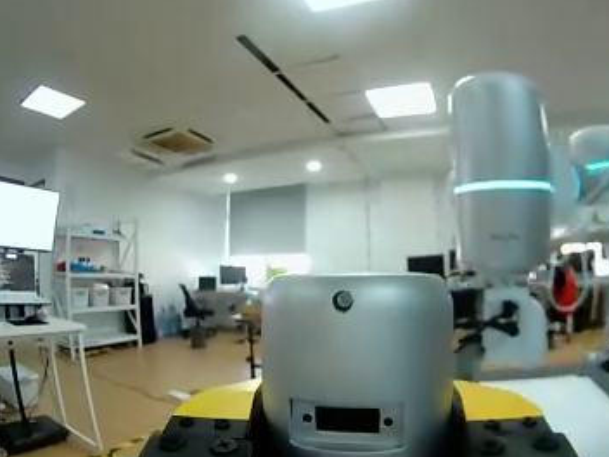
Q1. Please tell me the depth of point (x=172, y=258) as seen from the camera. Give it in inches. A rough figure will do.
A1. About 215 in.

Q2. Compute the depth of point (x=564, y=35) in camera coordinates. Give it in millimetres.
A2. About 1930 mm.

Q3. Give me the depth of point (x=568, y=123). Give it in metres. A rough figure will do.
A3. It's roughly 3.30 m from the lens.

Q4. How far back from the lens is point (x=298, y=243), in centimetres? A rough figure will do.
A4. Looks like 549 cm.

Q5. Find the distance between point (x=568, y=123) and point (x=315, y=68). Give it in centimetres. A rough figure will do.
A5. My estimate is 297 cm.

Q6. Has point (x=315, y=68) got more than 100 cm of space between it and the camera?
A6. yes

